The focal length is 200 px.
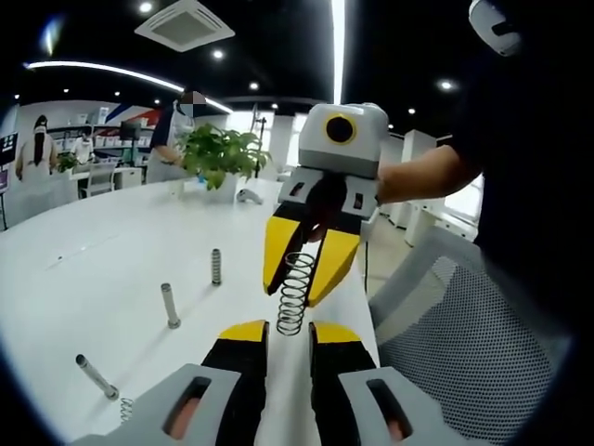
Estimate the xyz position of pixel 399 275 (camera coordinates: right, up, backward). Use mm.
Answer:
(168, -71, -271)

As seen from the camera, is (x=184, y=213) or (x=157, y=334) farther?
(x=184, y=213)

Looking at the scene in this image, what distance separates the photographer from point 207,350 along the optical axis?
0.163 m

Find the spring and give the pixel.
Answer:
[297, 279]

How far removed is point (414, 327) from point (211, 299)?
289 mm

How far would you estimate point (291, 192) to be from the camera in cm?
15.2

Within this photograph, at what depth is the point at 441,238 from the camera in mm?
226

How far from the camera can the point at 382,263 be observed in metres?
2.428

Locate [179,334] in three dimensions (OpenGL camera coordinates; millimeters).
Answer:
(-128, -117, -172)

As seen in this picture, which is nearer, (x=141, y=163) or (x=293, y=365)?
(x=293, y=365)

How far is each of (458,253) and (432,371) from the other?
155 millimetres

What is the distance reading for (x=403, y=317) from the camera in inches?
9.63

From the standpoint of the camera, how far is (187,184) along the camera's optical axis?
3.678ft

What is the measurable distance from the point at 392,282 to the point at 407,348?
0.112 m

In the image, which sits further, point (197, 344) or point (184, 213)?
point (184, 213)

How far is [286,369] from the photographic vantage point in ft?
0.530

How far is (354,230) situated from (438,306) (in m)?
0.201

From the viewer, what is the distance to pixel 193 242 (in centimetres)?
39.1
